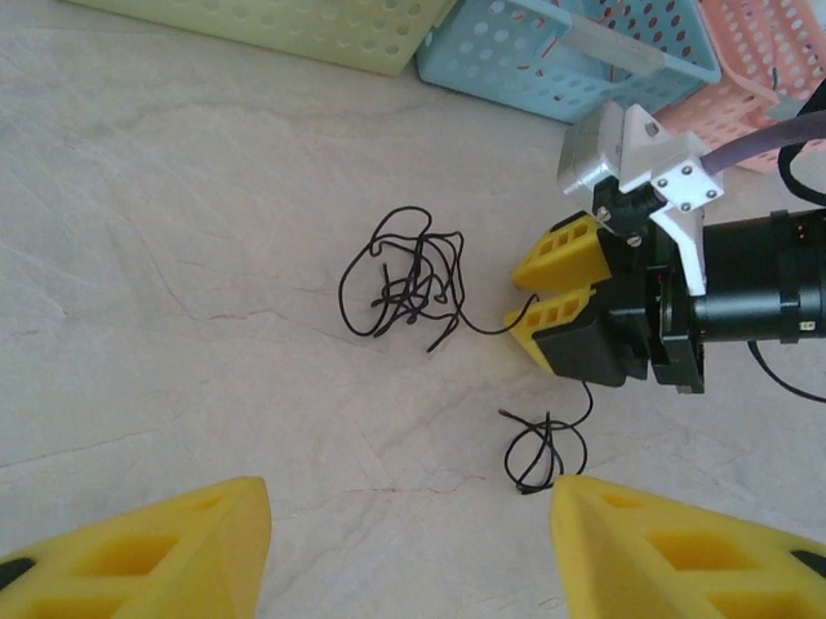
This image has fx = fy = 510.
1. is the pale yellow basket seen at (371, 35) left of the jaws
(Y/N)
Y
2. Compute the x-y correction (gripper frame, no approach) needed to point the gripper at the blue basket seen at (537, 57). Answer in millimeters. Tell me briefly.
Shift 83 millimeters right and 77 millimeters up.
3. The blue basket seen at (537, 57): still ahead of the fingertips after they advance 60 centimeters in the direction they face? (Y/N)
N
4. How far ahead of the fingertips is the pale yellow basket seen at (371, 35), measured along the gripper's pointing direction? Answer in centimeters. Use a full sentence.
For the fingertips to be even with the pale yellow basket seen at (371, 35), the arm must advance 25.9 centimeters.
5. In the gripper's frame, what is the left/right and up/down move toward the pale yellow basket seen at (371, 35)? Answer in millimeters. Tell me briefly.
Move 20 millimeters left and 88 millimeters up.
